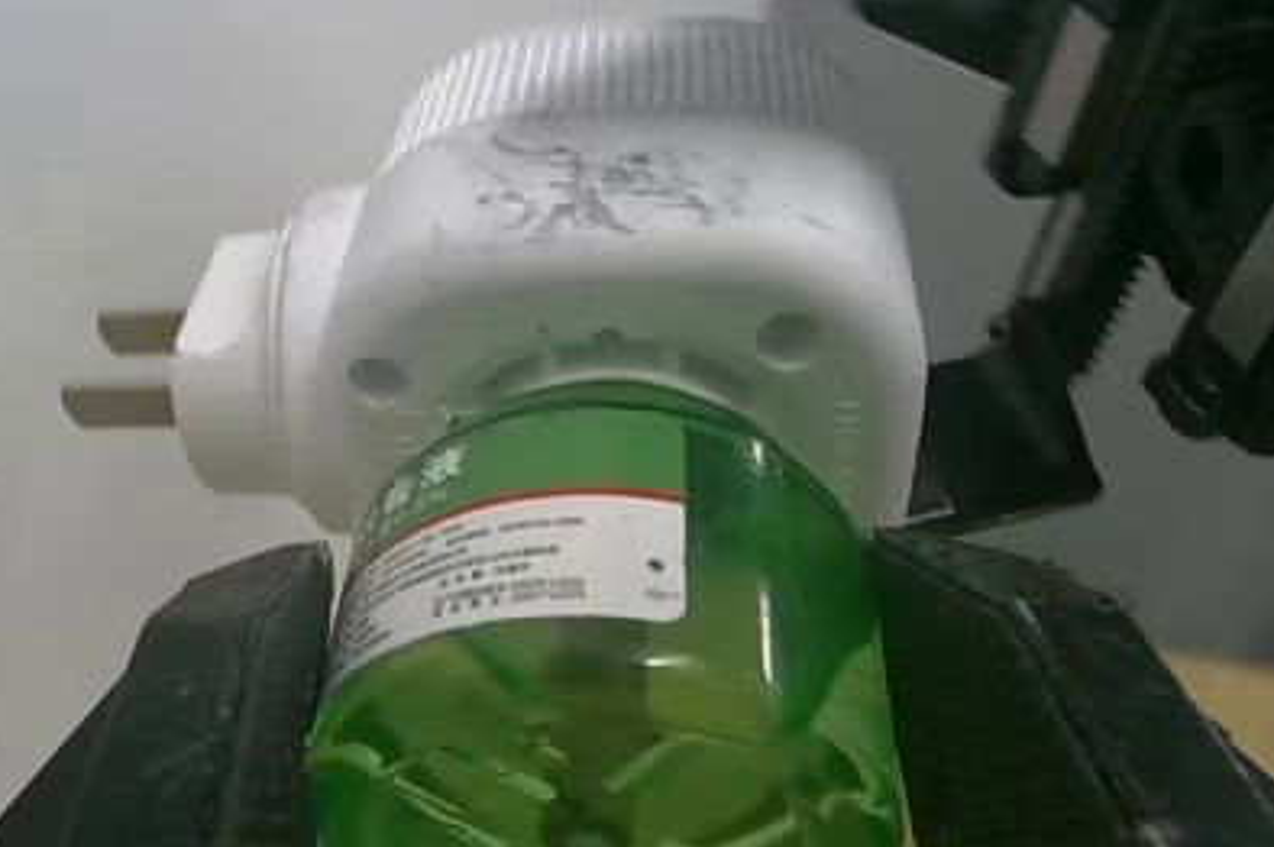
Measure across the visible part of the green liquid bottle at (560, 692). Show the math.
Real size ~ 3.9 cm
Opposite edges: (313, 723), (881, 652)
Apparent size = sqrt((881 - 313)**2 + (723 - 652)**2) = 572 px
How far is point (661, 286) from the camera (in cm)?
9.4
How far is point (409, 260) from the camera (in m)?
0.096
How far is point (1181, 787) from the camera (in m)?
0.064
